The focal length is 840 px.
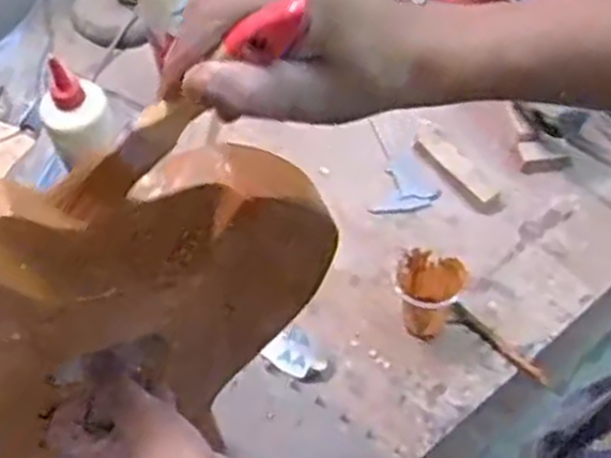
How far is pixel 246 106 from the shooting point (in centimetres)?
35.7

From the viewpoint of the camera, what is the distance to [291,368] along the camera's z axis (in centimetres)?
83.4

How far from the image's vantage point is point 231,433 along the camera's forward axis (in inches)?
31.32

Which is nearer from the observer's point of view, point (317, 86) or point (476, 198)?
point (317, 86)

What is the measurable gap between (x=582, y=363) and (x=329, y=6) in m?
1.281

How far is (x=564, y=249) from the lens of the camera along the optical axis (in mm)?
906

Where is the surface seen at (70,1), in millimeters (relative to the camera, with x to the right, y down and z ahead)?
(-245, -237, 873)

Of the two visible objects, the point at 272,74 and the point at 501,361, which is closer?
the point at 272,74

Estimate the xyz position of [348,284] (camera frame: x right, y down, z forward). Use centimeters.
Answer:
(4.6, 5.9, 89.4)

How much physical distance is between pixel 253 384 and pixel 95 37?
1.306 ft

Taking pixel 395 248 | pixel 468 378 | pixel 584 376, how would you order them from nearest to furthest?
pixel 468 378
pixel 395 248
pixel 584 376

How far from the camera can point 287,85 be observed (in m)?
0.359

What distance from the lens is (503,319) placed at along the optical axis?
2.819ft

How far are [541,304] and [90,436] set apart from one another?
1.708 feet

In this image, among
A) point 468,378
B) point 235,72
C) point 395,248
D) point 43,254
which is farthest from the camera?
point 395,248

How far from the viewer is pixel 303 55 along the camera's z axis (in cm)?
35.7

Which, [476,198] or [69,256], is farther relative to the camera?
[476,198]

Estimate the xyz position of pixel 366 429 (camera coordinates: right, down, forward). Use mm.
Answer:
(58, 190, 796)

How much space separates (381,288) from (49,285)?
19.69 inches

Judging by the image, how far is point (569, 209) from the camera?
931 mm

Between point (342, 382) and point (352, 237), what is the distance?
0.169 m

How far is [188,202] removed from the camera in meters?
0.453

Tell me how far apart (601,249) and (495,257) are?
11.5 cm
